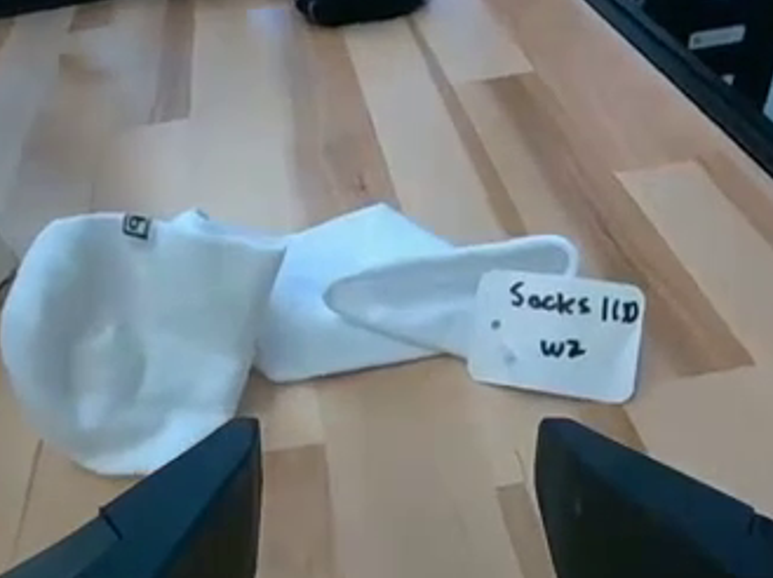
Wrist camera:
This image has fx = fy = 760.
Operator: Seen from the wrist camera, if the handwritten tag seen at (562, 337) were carried over to a box held by the gripper, which way would the handwritten tag seen at (562, 337) move, right or left?
Robot: Left.
Operator: Using column numbers that increase to the right, is the column of the white sock seen at (158, 344) the bigger number compared with the handwritten tag seen at (562, 337)?
Robot: No.
Operator: Is the claim 'the white sock seen at (158, 344) is not on the right side of the photo' correct?
Robot: Yes.
